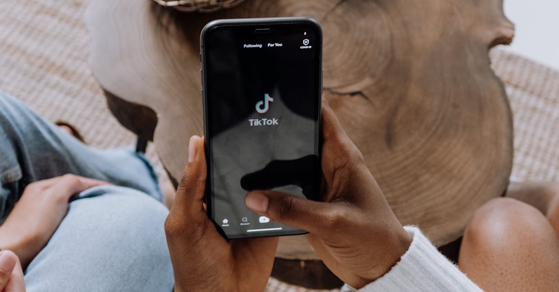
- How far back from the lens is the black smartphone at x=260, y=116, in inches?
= 19.0
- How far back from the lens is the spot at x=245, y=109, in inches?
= 18.9
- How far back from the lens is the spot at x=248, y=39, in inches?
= 18.4
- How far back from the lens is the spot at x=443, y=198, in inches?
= 24.0
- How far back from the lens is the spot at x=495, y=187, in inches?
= 24.4
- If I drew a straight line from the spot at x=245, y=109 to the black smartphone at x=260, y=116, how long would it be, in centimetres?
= 1.1
